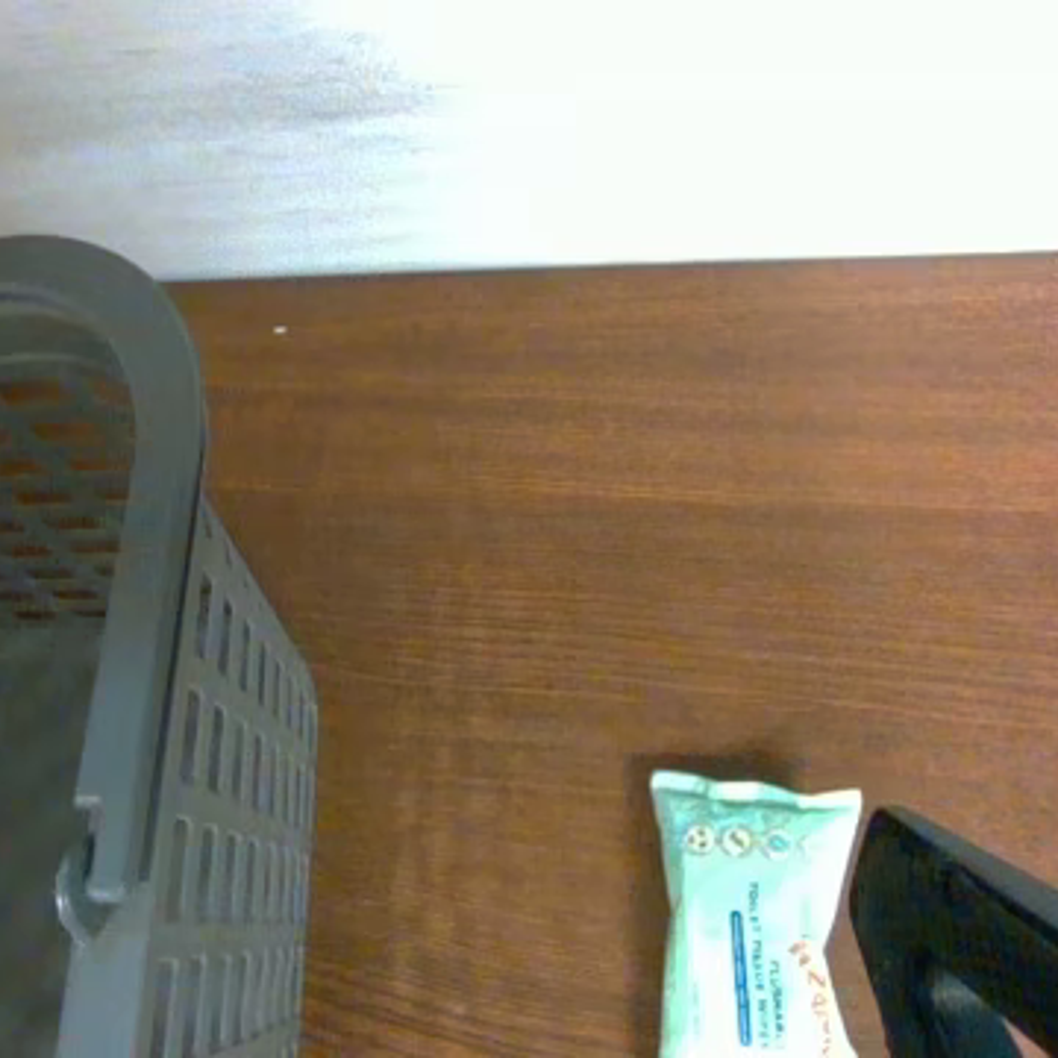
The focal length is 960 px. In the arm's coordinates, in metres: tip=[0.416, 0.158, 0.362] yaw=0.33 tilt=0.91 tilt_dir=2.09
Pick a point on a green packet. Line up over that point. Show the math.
Green packet: at (756, 839)
Going straight down, the gripper lands at: (582, 948)
Error right in the image ≈ 0.076 m
Error up in the image ≈ 0.040 m
Image right, in the arm's axes = (cos(yaw), sin(yaw)) = (cos(0.33), sin(0.33)) = (0.946, 0.324)
Image up, in the arm's axes = (-sin(yaw), cos(yaw)) = (-0.324, 0.946)
Move = error right × image right + error up × image up = 0.076 × (0.946, 0.324) + 0.040 × (-0.324, 0.946) = (0.059, 0.062) m
Goal = tip + move = (0.416, 0.158) + (0.059, 0.062) = (0.475, 0.220) m
Distance to move = √(0.059² + 0.062²) = 0.086 m
Already lined up (within 0.02 m)? 0.086 ≥ 0.02, so no
